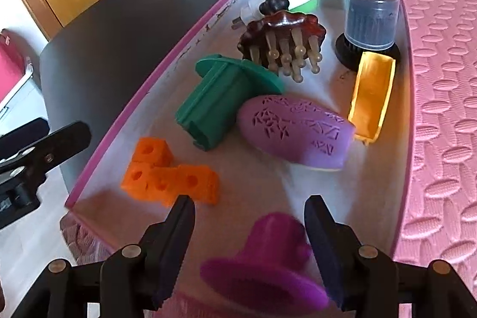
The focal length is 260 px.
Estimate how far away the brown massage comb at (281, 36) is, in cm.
17.6
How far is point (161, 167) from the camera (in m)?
0.151
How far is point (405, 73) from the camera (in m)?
0.155
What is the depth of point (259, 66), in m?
0.168
